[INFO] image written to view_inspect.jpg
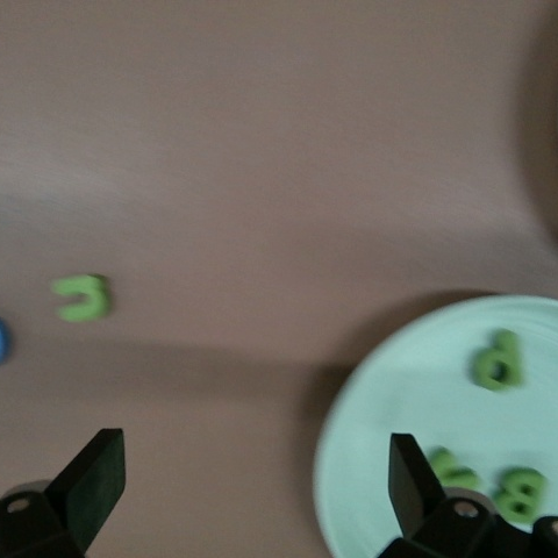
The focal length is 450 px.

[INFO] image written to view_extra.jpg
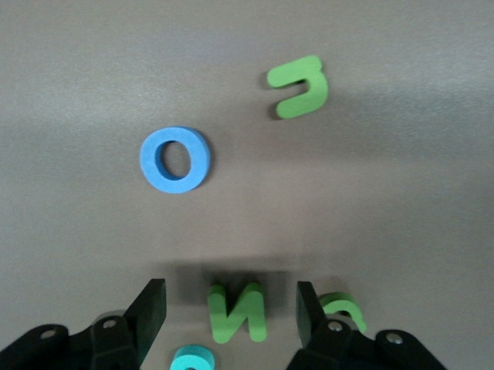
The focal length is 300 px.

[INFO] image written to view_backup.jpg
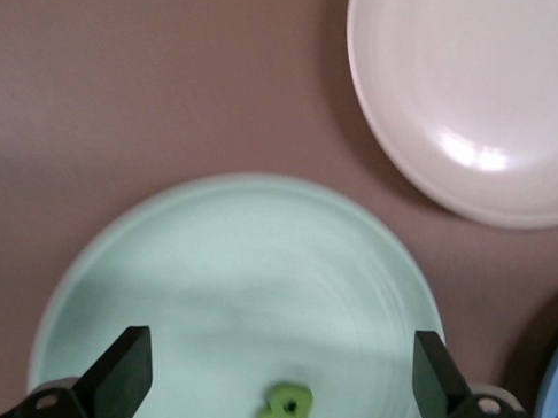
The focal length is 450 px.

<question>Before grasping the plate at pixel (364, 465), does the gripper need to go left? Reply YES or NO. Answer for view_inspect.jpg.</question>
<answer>NO</answer>
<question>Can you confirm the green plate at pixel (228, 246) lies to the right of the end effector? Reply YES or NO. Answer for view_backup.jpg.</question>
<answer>NO</answer>
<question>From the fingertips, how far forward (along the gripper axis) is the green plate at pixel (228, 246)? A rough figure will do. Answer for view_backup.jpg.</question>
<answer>around 6 centimeters</answer>
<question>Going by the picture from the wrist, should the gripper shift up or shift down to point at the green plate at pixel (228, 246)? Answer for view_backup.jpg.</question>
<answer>up</answer>
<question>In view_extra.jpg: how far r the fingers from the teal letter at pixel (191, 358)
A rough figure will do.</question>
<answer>around 4 centimeters</answer>
